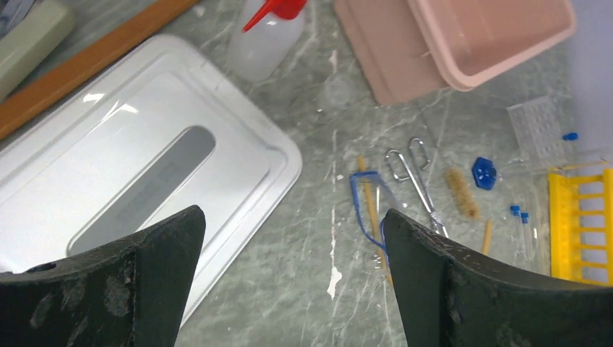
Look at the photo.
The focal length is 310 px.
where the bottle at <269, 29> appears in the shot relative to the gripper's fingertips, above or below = above
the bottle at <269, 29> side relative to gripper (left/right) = left
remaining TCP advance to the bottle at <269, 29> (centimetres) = 20
